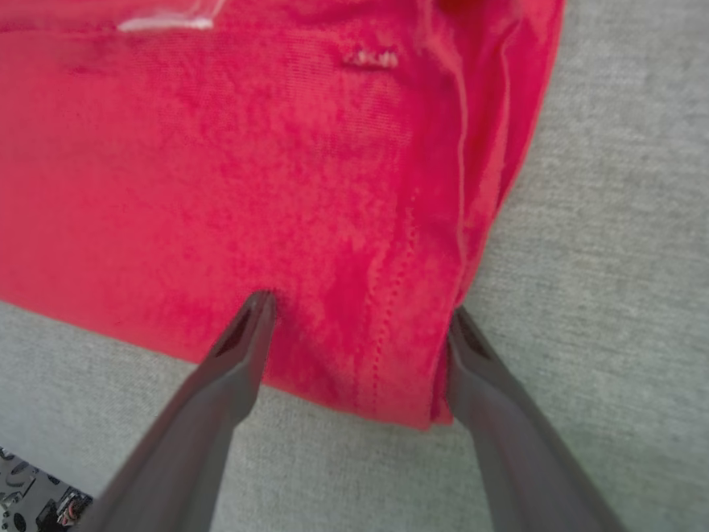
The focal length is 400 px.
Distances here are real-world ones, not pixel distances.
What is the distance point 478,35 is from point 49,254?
0.481 feet

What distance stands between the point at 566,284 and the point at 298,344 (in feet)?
0.215

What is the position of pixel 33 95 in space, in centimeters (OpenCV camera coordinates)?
(-10.4, -5.6, 12.1)

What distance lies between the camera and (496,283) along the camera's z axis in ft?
0.301

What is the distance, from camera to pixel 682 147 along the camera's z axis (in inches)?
3.04

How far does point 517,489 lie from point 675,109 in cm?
7.6

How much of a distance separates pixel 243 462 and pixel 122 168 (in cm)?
9.9

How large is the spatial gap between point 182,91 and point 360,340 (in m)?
0.082

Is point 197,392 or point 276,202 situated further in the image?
point 276,202

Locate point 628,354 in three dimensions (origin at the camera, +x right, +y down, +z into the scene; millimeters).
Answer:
(59, 19, 86)

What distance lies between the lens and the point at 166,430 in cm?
6.3

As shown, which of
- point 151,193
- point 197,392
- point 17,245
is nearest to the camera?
point 197,392

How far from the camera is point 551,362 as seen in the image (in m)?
0.091

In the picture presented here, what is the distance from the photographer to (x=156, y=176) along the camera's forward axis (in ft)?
0.366

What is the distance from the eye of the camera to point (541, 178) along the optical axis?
0.085 metres

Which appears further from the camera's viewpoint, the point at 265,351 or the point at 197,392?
the point at 265,351

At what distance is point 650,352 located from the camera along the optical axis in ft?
0.277

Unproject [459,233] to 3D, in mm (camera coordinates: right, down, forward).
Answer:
(23, -7, 87)

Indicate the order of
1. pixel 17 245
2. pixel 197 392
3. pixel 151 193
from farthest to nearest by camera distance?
pixel 17 245 → pixel 151 193 → pixel 197 392

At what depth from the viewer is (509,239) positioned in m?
0.088

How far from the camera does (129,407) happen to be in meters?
0.136

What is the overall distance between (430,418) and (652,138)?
7.7cm

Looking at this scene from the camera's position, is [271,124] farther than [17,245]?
No
